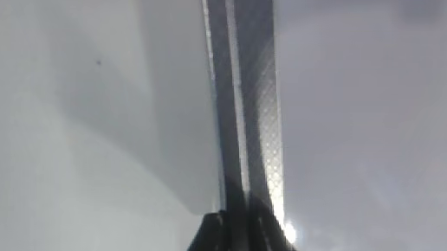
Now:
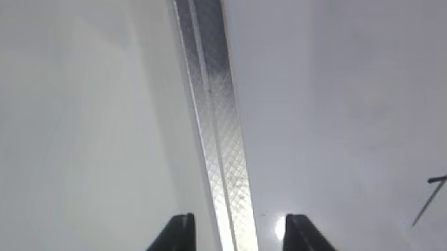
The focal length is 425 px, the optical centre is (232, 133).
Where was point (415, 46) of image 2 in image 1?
out of view
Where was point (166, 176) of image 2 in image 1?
[170, 212]
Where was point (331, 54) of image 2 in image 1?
[428, 46]
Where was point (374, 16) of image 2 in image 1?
out of view
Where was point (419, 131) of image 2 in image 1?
out of view
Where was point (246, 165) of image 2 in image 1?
[285, 201]
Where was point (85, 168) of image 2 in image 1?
[52, 196]
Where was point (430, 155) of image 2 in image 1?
out of view
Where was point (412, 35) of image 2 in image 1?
out of view
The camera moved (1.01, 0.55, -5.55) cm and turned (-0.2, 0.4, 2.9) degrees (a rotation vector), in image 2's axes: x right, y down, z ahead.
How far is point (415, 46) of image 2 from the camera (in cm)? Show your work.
Same point in image 1: out of view, so can't triangulate
Depth by eye ≈ 16.9 cm
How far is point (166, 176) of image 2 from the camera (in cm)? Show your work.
Same point in image 1: (170, 212)
Lens distortion: small
Without the rotation = (170, 212) rotated by (0.2, -0.4, -2.9) degrees = (171, 214)
Disparity in y = 214 − 176 = 38 px
Pixels from centre = 214 − 133 = 81 px
Depth = (focal length × move down − pixels from centre × move ahead) / disparity = (425 × 0.55 − 81 × (-5.55)) / 38 = (233.75 − (-449.55)) / 38 = 683.3 / 38 = 18.0 cm
